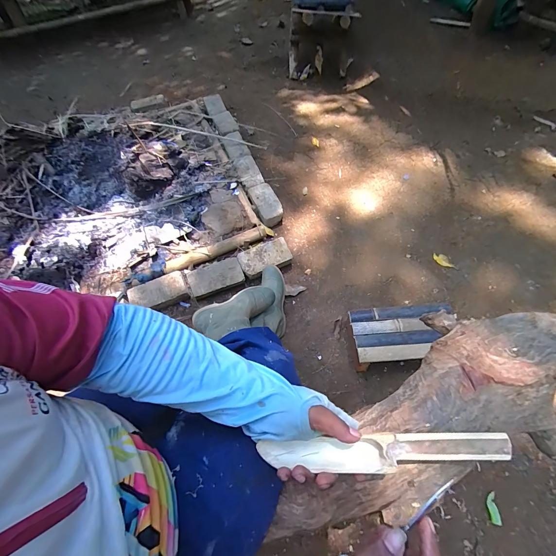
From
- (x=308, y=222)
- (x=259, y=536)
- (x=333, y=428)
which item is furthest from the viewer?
(x=308, y=222)

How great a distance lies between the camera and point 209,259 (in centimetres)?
120.9

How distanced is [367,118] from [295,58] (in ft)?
2.77

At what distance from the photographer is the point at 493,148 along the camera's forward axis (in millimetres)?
1547

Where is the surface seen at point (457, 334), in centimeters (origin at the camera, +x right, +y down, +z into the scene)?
(30.5, 9.5, 48.6)

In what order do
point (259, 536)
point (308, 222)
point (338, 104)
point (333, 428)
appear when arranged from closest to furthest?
1. point (333, 428)
2. point (259, 536)
3. point (308, 222)
4. point (338, 104)

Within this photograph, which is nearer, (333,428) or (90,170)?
(333,428)

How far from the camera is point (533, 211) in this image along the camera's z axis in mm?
1315

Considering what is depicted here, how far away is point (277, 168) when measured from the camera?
1.56 m

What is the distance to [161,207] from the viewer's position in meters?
1.39

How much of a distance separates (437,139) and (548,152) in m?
0.57

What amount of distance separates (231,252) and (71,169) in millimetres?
1204

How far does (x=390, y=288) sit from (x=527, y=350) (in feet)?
2.32

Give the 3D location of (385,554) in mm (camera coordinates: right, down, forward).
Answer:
(98, 252, 261)

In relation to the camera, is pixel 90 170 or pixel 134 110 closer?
pixel 90 170

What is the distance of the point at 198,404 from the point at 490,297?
3.977 ft

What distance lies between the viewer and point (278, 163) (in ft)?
5.30

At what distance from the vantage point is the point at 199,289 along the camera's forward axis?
1.12 meters

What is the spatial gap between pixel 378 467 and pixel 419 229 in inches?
47.70

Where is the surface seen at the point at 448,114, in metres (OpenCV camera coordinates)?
(1.013, -0.970, 1.697)

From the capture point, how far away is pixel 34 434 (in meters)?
0.21

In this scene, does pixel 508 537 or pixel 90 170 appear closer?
pixel 508 537

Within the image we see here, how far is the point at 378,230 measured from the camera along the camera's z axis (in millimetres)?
1325
